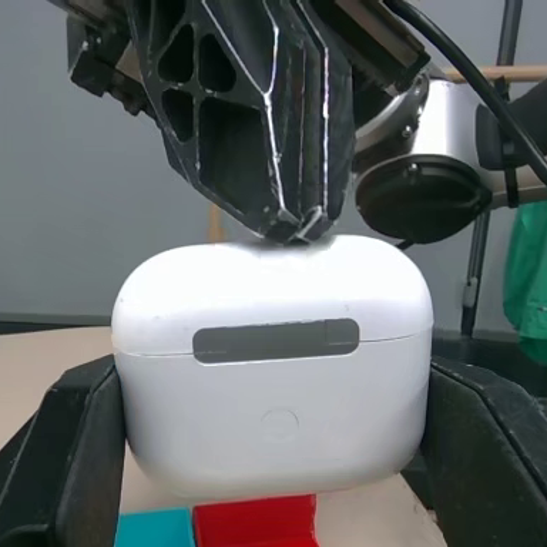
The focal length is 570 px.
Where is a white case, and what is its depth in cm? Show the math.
Position in the image: (230, 419)
Opposite edges: (120, 378), (429, 356)
Apparent size = √((429 − 120)² + (378 − 356)²) = 310 px
Real size ≈ 4.8 cm
Distance = focal length × real size / apparent size = 570 × 4.8 / 310 = 8.8 cm
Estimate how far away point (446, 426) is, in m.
0.085
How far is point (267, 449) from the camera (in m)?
0.089
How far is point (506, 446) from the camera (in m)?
0.067
